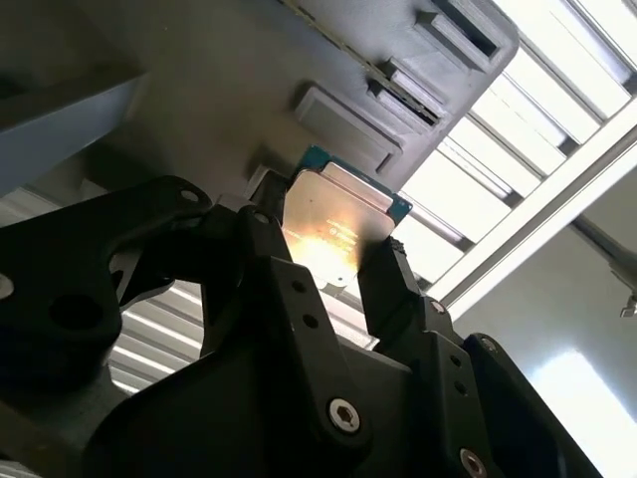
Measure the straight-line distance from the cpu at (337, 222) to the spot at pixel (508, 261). about 168 millimeters
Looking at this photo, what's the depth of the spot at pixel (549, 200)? about 237 millimeters
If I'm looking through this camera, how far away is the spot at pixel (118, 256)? about 83 millimeters
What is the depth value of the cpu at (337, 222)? about 140 millimeters
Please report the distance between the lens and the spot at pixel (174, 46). about 185 millimeters
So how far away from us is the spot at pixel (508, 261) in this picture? about 258 millimeters
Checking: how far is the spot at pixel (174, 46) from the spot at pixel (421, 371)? about 180 millimeters
